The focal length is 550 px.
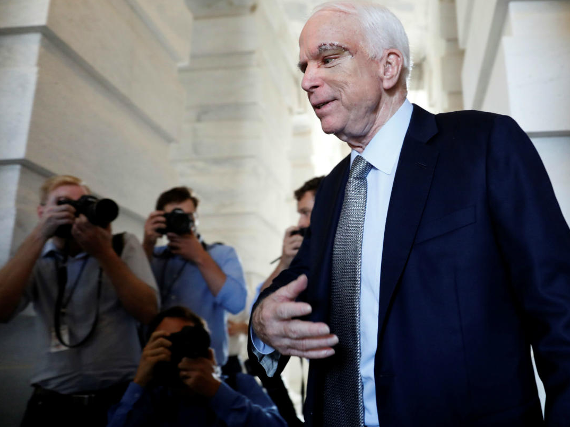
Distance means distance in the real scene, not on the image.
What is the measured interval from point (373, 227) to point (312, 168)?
682 centimetres

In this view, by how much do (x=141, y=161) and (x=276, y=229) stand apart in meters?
2.76

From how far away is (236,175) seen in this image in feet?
15.0

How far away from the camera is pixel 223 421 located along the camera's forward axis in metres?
1.92

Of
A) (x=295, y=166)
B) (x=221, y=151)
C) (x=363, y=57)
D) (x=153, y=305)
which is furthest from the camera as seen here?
(x=295, y=166)

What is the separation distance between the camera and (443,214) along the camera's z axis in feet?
3.27

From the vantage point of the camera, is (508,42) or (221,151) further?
(221,151)

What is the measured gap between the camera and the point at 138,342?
2102mm

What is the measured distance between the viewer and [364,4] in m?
1.26

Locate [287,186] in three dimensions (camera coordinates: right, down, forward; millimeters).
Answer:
(27, -300, 6112)

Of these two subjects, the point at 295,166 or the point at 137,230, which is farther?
the point at 295,166

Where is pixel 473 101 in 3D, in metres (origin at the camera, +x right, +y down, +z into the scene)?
(0.79, -0.47, 2.32)

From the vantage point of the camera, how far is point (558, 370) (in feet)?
2.85

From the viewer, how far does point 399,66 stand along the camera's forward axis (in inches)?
49.0

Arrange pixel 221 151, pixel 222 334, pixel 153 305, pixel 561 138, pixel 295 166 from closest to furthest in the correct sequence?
pixel 561 138 < pixel 153 305 < pixel 222 334 < pixel 221 151 < pixel 295 166

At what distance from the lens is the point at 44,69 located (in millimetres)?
1974

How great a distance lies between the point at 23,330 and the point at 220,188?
2.71 m

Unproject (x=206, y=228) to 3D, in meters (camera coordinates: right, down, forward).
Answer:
(-0.64, 0.12, 4.54)

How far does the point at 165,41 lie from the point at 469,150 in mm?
2248

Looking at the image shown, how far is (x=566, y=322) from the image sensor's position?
0.86 m

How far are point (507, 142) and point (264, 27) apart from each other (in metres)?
4.43

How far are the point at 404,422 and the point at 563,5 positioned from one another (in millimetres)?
1510

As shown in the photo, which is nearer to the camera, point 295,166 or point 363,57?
point 363,57
